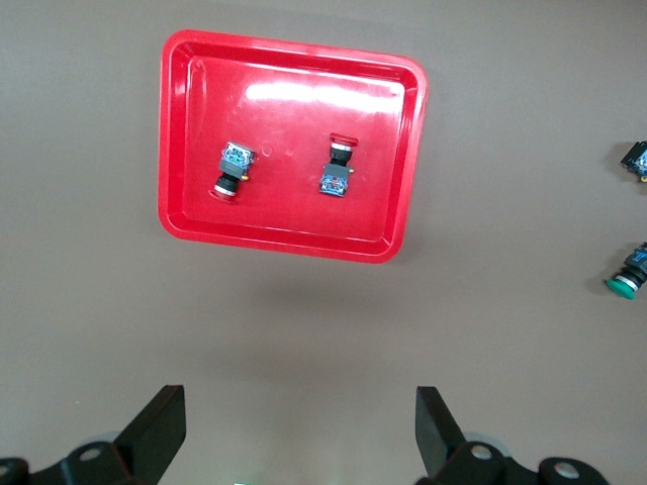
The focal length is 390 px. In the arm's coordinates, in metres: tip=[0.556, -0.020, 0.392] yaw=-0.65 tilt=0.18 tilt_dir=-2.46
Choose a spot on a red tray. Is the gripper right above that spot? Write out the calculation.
Red tray: pixel (270, 96)
Spot straight below the gripper: (331, 216)
Offset right in the picture: about -0.077 m
Offset up in the picture: about 0.161 m
Picture right, in the arm's axes = (cos(yaw), sin(yaw)) = (cos(-0.65), sin(-0.65)) = (0.796, -0.605)
Picture up, in the arm's axes = (-sin(yaw), cos(yaw)) = (0.605, 0.796)
Move = offset right * picture right + offset up * picture up = -0.077 * (0.796, -0.605) + 0.161 * (0.605, 0.796) = (0.036, 0.175) m
New position = tip + move = (0.556, -0.020) + (0.036, 0.175) = (0.592, 0.155) m
Distance to move = sqrt(0.036^2 + 0.175^2) = 0.179 m
Lined up (within 0.02 m)? 0.179 >= 0.02, so no
